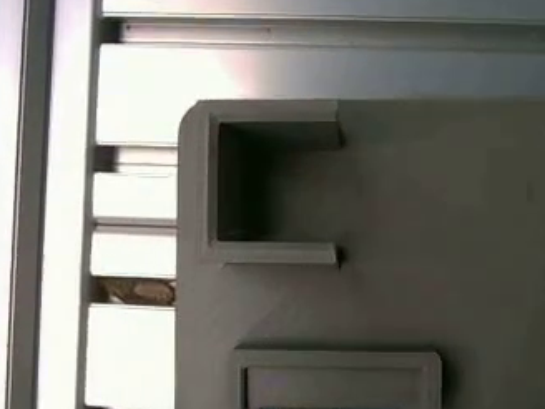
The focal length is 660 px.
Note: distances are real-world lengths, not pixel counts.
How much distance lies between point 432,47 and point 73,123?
11.2 cm

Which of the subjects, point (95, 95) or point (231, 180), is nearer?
point (231, 180)

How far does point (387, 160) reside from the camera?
0.189m

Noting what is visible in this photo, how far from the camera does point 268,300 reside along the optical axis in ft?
0.621

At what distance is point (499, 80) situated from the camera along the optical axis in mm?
194

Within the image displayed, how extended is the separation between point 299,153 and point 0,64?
9.8 centimetres

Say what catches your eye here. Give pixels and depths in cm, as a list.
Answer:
- grey holder [529, 330]: 18.0 cm

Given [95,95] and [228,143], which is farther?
[95,95]

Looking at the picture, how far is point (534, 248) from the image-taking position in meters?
0.182

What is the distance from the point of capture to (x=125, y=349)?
0.661ft

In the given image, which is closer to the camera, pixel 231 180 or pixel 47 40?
pixel 231 180

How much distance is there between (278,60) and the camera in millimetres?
202

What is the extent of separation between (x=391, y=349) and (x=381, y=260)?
1.01 inches

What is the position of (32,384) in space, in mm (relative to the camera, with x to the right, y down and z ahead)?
(-74, 56, 206)

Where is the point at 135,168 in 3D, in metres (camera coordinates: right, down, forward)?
(-0.042, -0.011, 0.207)

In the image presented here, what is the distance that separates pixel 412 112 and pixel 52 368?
5.26 inches

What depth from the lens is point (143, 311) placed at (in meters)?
0.202

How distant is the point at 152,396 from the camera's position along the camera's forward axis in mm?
200
